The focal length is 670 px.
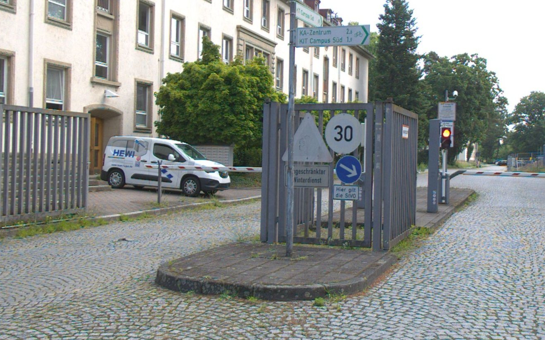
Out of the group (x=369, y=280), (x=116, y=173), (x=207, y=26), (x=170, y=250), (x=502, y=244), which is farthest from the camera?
(x=207, y=26)

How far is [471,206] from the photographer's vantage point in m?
19.7

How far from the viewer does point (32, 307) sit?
21.5 feet

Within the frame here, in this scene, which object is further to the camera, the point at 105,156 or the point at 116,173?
the point at 105,156

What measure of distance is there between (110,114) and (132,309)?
22.8 meters

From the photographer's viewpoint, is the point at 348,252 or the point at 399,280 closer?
the point at 399,280

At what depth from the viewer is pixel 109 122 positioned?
2857 cm

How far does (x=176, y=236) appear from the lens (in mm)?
12080

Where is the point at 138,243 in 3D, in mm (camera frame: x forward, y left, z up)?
(11325, 2241, -1177)

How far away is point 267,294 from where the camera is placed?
678 cm

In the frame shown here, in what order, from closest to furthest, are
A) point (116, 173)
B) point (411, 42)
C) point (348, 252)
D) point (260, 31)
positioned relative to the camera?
point (348, 252), point (116, 173), point (260, 31), point (411, 42)

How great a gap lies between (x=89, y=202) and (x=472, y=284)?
41.0ft

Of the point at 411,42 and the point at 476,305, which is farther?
the point at 411,42

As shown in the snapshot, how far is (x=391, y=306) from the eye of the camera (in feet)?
21.9

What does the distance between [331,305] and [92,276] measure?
3.21 metres

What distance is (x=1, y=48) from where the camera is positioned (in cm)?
2199

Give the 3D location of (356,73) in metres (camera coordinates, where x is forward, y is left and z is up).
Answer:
(69.17, -8.76, 9.63)

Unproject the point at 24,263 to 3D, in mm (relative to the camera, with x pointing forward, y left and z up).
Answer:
(9418, 3417, -1230)

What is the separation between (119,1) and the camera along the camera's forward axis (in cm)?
2811

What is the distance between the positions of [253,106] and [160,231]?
47.2 ft

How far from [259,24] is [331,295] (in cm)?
3768

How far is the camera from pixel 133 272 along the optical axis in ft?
27.6

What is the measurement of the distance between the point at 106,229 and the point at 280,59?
34.6m
